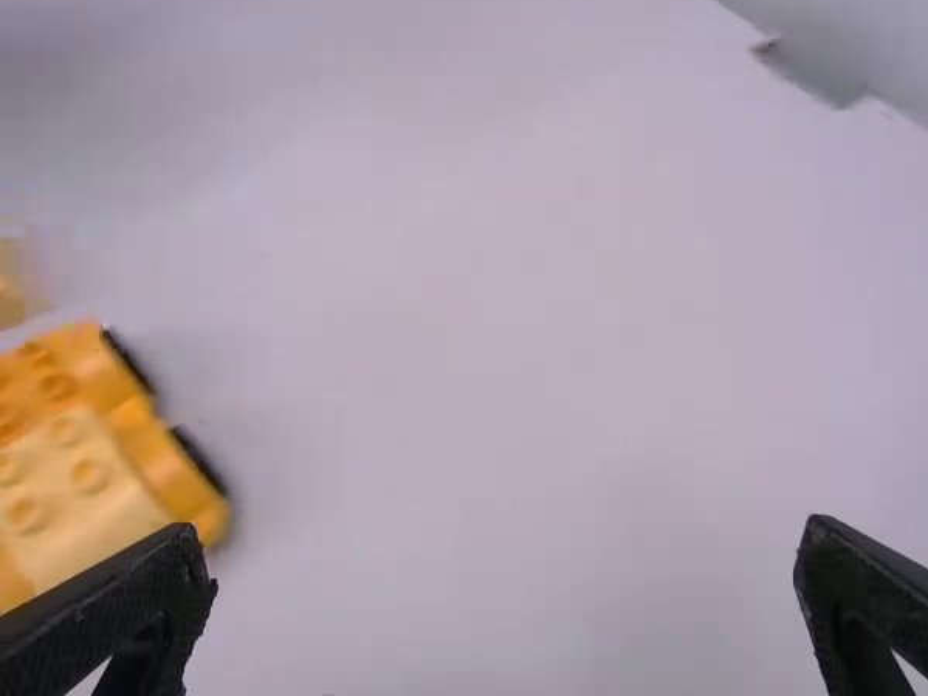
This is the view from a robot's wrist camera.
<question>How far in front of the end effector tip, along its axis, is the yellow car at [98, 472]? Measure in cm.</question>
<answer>5.6</answer>
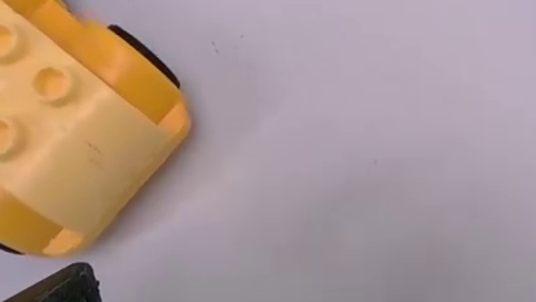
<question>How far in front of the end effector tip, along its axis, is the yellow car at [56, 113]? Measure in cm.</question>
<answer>3.6</answer>
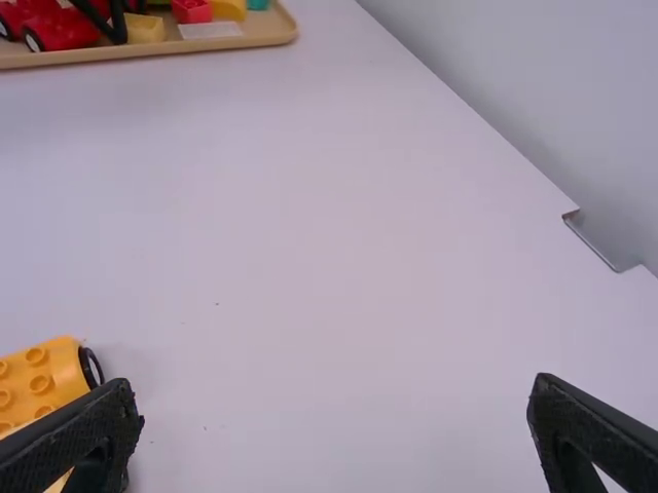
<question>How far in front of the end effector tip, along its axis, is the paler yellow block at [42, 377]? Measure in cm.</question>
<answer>7.6</answer>
